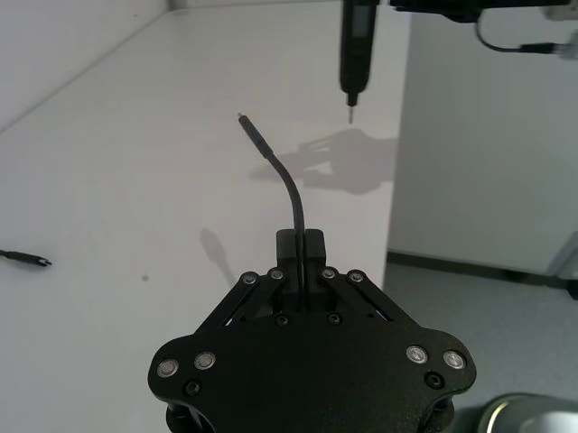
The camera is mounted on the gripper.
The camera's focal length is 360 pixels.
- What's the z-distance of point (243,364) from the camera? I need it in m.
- 0.099 m
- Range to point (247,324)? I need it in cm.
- 11.3 cm
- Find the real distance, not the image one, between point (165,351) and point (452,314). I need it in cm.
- 104.0 cm
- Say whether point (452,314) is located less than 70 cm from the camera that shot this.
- No
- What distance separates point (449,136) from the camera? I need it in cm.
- 80.9 cm
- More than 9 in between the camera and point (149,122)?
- Yes
